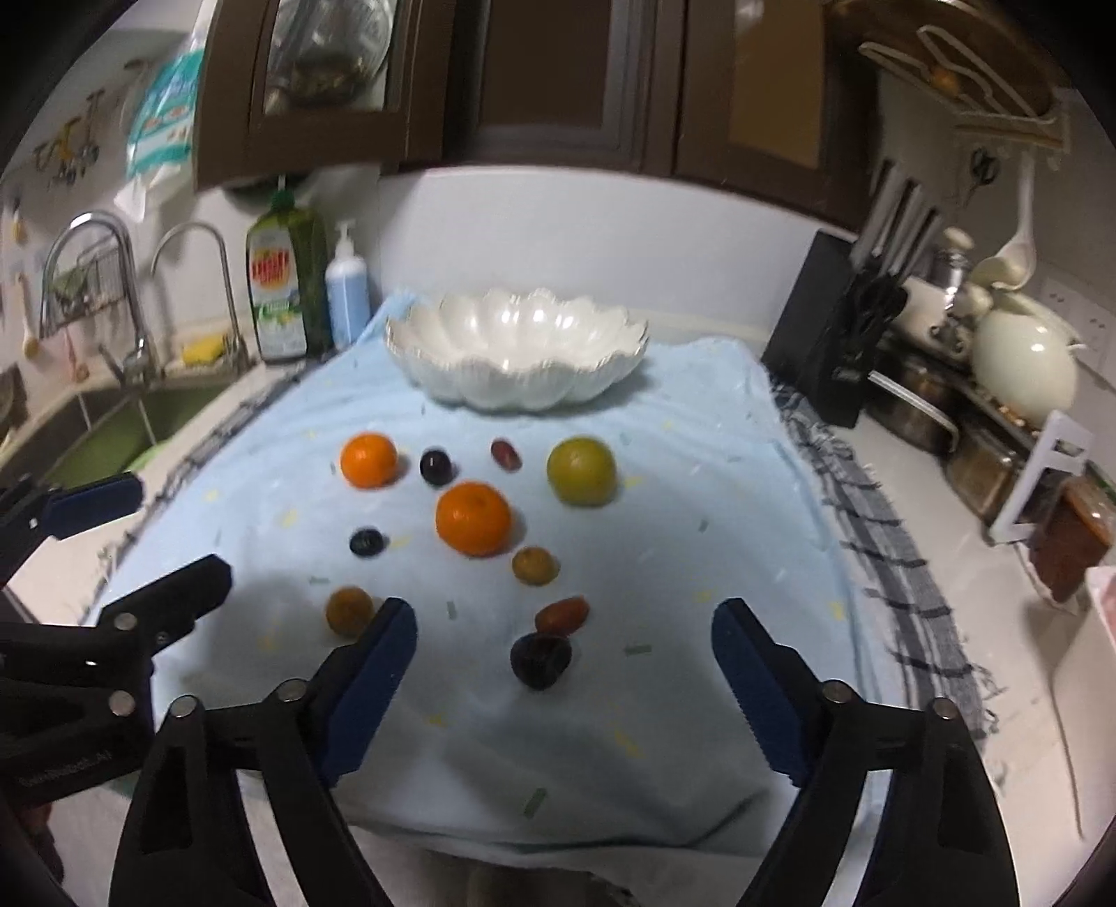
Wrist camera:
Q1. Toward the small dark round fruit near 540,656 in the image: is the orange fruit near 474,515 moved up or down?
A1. Down.

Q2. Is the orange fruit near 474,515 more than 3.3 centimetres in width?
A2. Yes.

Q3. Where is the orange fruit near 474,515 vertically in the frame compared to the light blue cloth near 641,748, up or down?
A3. Up.

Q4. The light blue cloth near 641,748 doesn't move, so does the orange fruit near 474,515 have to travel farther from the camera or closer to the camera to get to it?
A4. Closer.

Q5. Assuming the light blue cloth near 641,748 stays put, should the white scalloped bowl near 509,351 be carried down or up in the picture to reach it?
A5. Down.

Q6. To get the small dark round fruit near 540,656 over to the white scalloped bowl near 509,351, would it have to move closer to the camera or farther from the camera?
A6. Farther.

